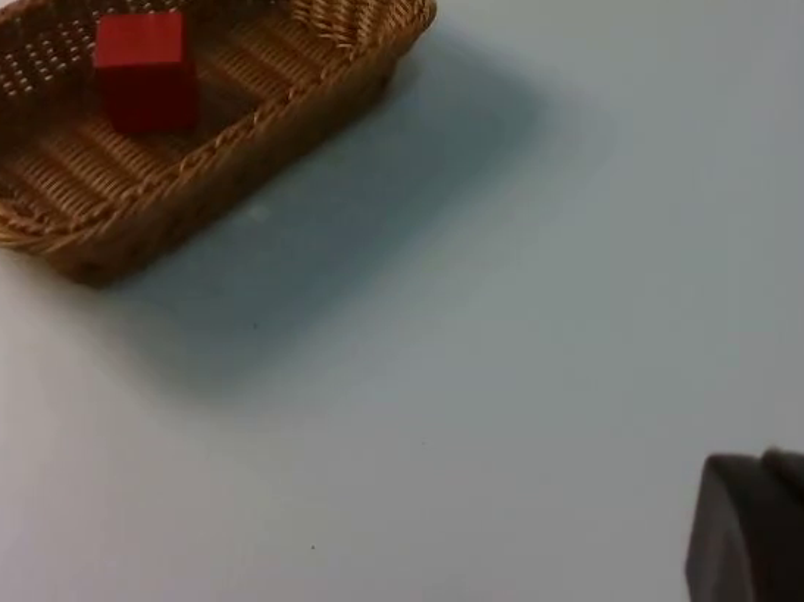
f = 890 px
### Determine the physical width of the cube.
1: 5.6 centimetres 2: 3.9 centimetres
1

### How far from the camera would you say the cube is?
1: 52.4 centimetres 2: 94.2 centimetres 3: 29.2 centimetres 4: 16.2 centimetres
1

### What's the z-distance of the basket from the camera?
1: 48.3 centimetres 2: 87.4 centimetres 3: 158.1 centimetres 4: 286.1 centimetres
1

